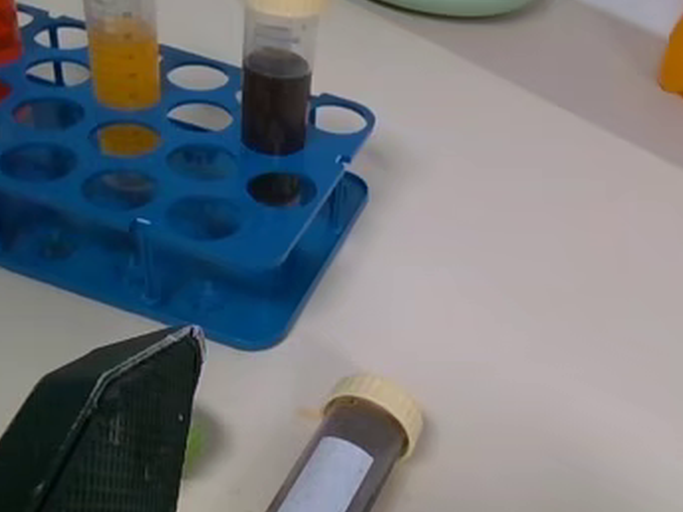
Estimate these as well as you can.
- Find the distance between point <386, 159> and the camera.
- 16.9 inches
- point <386, 24> or point <122, 110> nearer to camera
- point <122, 110>
- Estimate the distance that separates point <141, 197> and point <386, 24>.
- 12.7 inches
